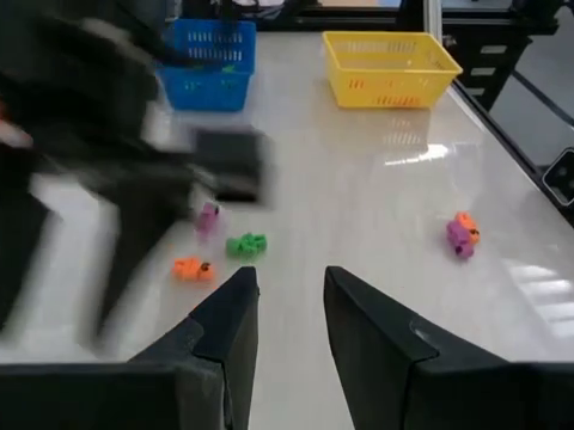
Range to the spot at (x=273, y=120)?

Approx. 48.3 cm.

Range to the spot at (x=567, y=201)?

Approx. 40.6 cm.

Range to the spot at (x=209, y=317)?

Approx. 7.4 cm.

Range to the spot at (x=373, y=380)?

Approx. 7.4 cm.

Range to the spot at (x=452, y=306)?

Approx. 31.5 cm.

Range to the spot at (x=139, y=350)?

Approx. 25.4 cm.

